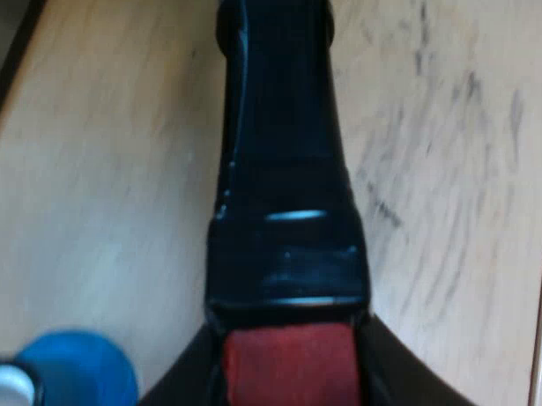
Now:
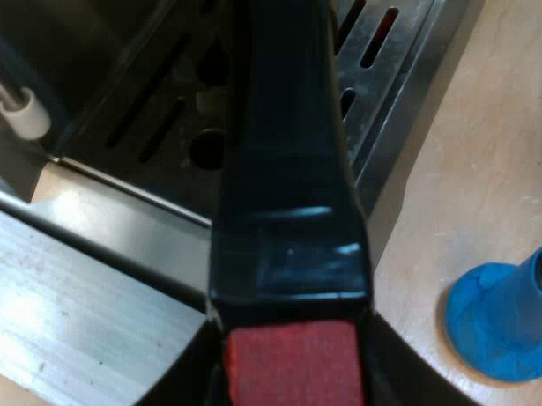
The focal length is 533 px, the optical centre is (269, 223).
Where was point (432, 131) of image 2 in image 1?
[2, 166]
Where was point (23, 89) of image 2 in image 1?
out of view
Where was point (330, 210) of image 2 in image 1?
moved
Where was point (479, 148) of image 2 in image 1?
[58, 179]
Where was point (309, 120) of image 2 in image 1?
moved
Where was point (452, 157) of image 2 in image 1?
[25, 196]
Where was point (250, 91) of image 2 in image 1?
moved
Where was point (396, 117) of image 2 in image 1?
out of view
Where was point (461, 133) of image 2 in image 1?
[37, 163]
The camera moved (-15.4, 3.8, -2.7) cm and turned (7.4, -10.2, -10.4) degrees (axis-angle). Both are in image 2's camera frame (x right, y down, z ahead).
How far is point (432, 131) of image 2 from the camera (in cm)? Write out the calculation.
In image 1: (2, 166)
Lens distortion: small
Corrected for the turn = (2, 166) rotated by (-7.4, 10.2, 10.4) degrees = (121, 201)
Shift in x = 121 - 432 = -311 px
Pixels from centre = 121 - 269 = -148 px
Depth = (focal length * move right - pixels from centre * move ahead) / shift = (533 * (-15.4) - (-148) * (-2.7)) / (-311) = (-8208.2 - 399.6) / (-311) = -8607.8 / (-311) = 27.7 cm
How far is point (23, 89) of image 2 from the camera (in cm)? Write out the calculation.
In image 1: out of view, so can't triangulate
Depth ~ 18.6 cm
